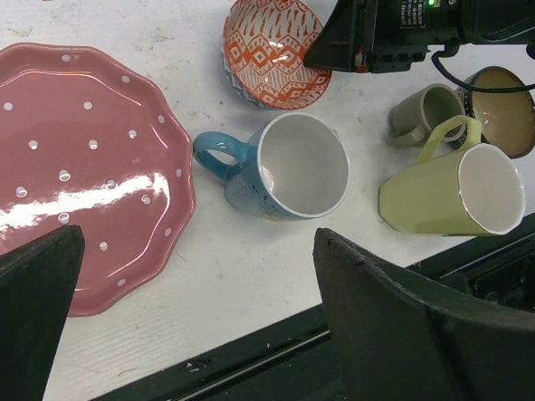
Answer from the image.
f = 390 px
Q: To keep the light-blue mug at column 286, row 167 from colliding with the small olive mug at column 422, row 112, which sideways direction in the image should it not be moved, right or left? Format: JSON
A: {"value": "right"}
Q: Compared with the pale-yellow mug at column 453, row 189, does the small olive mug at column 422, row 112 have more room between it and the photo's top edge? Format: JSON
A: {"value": "no"}
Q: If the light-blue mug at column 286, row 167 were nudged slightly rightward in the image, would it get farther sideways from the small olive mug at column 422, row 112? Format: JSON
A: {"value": "no"}
